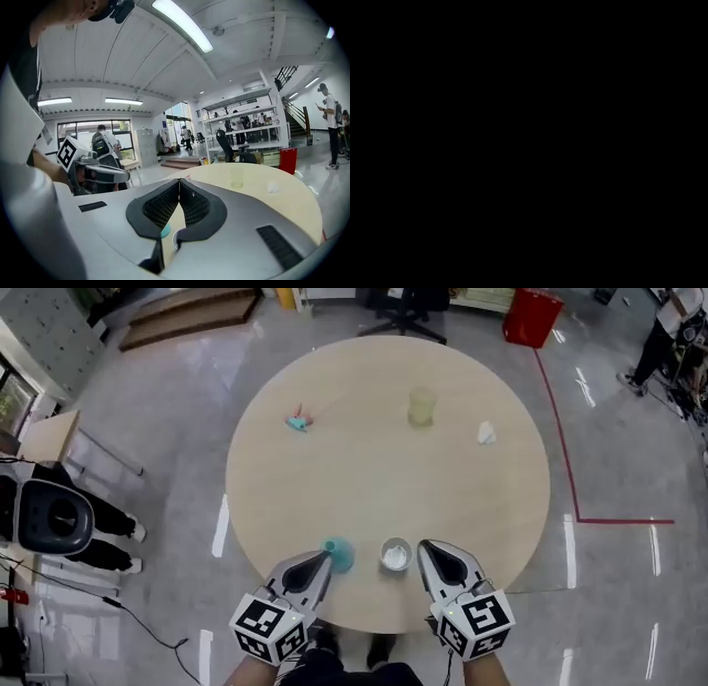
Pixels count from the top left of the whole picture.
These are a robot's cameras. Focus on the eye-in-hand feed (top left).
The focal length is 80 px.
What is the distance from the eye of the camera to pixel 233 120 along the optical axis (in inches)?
94.32

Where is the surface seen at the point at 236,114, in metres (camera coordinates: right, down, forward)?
(1.325, -0.573, 1.615)

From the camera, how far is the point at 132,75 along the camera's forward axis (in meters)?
1.59

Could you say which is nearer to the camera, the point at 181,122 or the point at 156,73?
the point at 156,73

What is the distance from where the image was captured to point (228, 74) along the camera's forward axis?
6.225ft

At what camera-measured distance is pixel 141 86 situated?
2.10m

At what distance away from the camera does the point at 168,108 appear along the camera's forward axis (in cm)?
375.0

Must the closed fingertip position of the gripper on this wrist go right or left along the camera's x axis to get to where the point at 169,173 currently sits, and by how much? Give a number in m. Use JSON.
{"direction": "left", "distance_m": 0.331}

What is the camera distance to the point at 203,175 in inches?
25.79

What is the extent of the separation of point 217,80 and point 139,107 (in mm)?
3410

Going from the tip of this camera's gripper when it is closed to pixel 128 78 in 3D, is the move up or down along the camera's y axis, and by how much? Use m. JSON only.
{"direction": "up", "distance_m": 1.653}

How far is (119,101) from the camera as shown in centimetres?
200.6

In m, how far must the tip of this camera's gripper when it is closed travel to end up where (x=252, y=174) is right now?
0.65

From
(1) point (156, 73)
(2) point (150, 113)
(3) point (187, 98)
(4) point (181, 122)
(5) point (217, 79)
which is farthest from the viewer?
(4) point (181, 122)

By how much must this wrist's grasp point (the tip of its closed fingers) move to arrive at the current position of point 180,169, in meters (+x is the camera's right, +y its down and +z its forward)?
(0.051, 1.041, 2.772)

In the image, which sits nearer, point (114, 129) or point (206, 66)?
point (206, 66)

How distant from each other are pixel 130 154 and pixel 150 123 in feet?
6.81

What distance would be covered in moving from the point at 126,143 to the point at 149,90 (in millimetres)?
2823

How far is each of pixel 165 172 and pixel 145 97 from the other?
2920 millimetres

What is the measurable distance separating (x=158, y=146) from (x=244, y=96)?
4.49m

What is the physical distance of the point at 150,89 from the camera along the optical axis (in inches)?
95.62

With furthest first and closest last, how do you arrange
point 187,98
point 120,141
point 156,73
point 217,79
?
point 120,141, point 187,98, point 217,79, point 156,73

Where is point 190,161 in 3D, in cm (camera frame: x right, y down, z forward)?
(42.9, 81.5, 297.4)

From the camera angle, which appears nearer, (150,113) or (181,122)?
(150,113)

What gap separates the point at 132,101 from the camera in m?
2.28

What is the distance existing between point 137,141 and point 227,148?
3490 millimetres

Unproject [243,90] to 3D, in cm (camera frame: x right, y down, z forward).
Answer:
(545.8, -420.2, 526.3)
